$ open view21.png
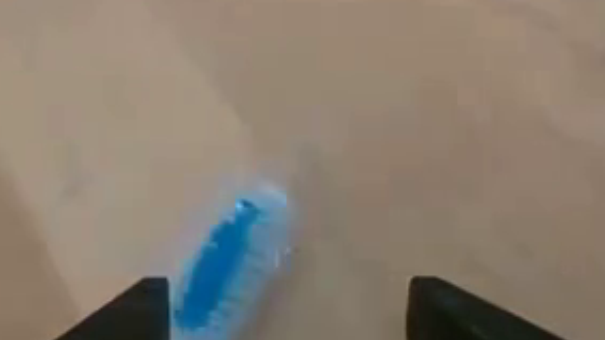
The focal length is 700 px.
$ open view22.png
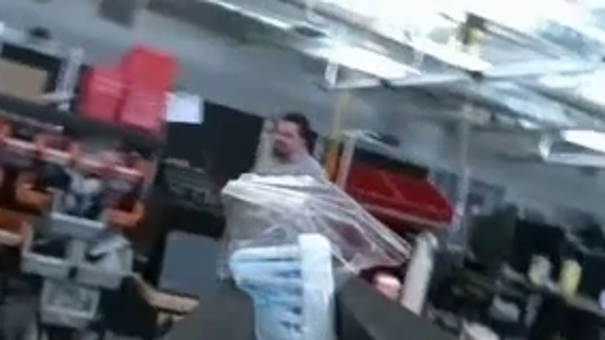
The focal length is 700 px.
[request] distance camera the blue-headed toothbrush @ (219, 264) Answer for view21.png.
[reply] Approx. 124 mm.
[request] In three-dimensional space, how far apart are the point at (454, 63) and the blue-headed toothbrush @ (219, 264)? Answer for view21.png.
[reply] Approx. 59 mm.
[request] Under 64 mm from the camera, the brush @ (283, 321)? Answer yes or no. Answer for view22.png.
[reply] No.
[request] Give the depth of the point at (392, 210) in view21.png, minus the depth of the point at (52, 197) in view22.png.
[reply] -1820 mm.
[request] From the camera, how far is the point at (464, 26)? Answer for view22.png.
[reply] Approx. 4489 mm.
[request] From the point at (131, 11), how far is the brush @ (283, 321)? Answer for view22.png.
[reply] Approx. 4514 mm.
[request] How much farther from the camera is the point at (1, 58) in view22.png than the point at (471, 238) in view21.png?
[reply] 1855 mm.
